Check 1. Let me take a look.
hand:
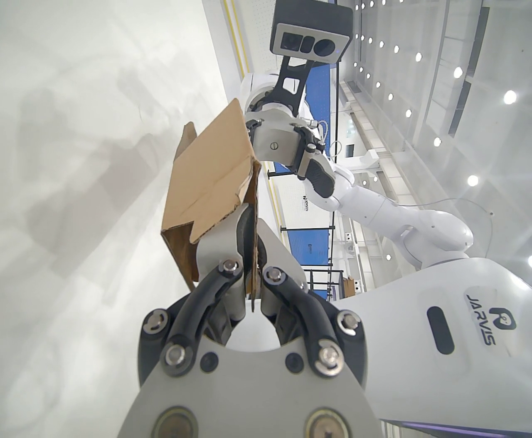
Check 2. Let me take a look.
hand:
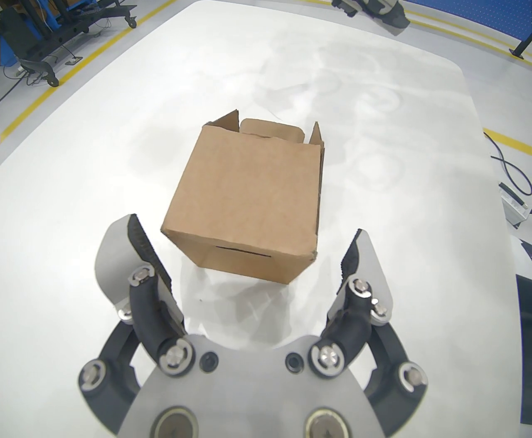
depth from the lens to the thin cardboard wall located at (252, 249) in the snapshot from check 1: 11.4 cm
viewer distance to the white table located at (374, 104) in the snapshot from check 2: 28.0 cm
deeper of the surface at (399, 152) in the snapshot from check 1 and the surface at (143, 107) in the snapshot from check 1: the surface at (399, 152) in the snapshot from check 1
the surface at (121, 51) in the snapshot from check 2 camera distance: 152.1 cm
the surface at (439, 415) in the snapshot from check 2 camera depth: 12.9 cm
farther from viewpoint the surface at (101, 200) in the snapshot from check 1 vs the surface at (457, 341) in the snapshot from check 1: the surface at (457, 341) in the snapshot from check 1
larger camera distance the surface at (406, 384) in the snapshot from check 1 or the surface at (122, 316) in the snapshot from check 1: the surface at (406, 384) in the snapshot from check 1
